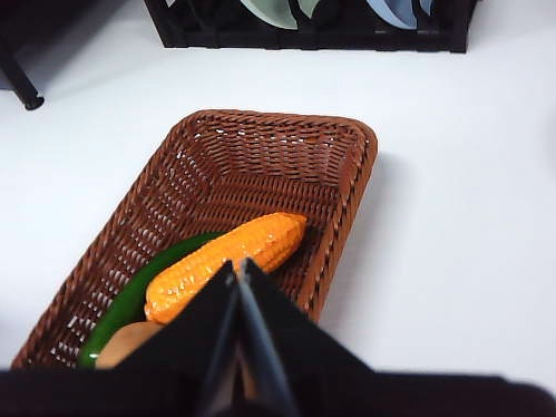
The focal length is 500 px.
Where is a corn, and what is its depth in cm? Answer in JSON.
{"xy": [266, 239], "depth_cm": 37.2}
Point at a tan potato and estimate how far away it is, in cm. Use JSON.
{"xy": [115, 350], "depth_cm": 33.0}
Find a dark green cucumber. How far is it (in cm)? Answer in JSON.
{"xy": [125, 310], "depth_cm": 37.1}
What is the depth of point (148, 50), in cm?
73.1
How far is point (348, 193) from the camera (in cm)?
36.7
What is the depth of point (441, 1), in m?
0.569
